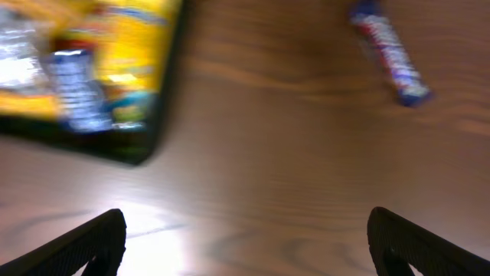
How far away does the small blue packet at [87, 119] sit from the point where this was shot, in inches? 9.4
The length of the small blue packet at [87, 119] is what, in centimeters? 7.8
